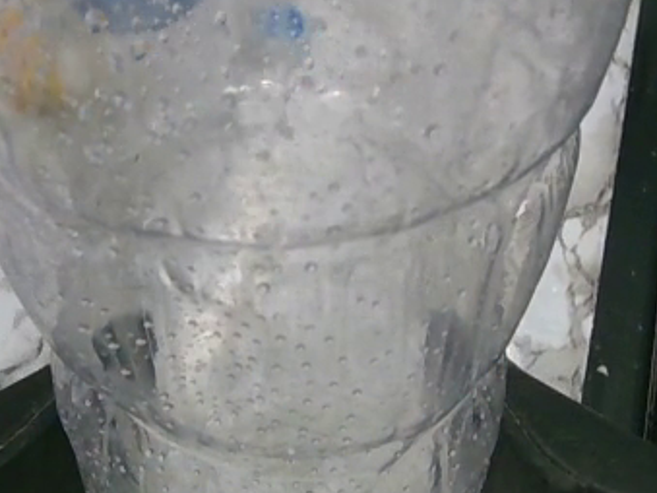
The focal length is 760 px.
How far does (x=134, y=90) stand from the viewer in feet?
0.14

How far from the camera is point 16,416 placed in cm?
9.3

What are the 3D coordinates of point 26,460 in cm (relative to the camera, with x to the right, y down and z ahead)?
(-3.3, 2.4, 8.4)

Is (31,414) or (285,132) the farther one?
(31,414)

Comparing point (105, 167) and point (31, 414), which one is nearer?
point (105, 167)

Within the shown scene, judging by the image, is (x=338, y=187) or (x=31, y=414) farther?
(x=31, y=414)

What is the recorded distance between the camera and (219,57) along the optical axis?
43 millimetres

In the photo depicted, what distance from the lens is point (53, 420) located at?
0.09 meters

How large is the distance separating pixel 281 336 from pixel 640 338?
353mm

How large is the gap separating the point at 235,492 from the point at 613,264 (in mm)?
353

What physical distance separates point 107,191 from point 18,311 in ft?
1.03

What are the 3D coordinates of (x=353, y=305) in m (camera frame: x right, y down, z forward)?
(0.002, 0.004, 0.048)

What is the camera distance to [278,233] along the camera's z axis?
0.04 metres

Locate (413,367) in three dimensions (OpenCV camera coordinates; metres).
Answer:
(0.006, 0.009, 0.054)

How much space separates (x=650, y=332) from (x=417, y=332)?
350mm

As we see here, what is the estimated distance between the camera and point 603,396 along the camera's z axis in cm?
34.9

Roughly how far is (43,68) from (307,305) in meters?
0.02

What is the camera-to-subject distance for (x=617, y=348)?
1.182 feet

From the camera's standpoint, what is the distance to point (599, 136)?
0.40 m

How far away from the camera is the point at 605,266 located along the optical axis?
1.228 feet
